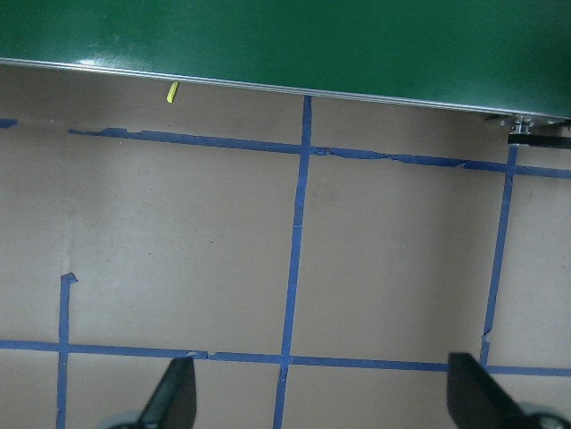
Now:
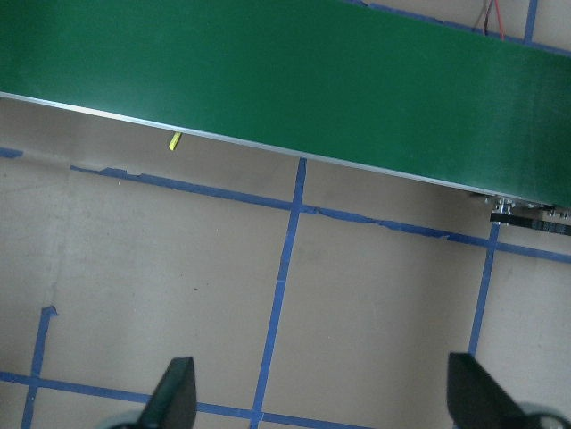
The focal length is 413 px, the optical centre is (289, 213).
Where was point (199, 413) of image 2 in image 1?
[229, 363]
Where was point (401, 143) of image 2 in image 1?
[411, 67]
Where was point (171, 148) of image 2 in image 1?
[170, 101]
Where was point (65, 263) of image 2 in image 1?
[78, 229]
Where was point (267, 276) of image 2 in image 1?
[282, 223]
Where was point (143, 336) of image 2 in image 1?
[165, 294]
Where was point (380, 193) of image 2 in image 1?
[391, 126]
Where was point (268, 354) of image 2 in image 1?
[291, 300]
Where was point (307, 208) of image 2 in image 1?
[317, 150]
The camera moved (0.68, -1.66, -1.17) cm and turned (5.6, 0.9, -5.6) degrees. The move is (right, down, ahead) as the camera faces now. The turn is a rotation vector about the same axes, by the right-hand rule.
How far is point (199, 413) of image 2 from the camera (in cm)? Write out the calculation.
In image 1: (229, 363)
Lens distortion: small
With the camera's turn undone = (229, 363) rotated by (-5.6, -0.9, 5.6) degrees = (203, 404)
Parallax in y = 404 - 413 = -9 px, too small to triangulate
Depth ≈ 46.5 cm
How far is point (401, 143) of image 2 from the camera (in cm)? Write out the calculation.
In image 1: (411, 67)
Lens distortion: small
With the camera's turn undone = (411, 67) rotated by (-5.6, -0.9, 5.6) degrees = (412, 123)
Parallax in y = 123 - 143 = -20 px
Pixels from centre = 123 - 213 = -90 px
Depth = (focal length * move down - pixels from centre * move ahead) / parallax = (413 * (-1.66) - (-90) * (-1.17)) / (-20) = (-685.58 - 105.3) / (-20) = -790.88 / (-20) = 39.5 cm
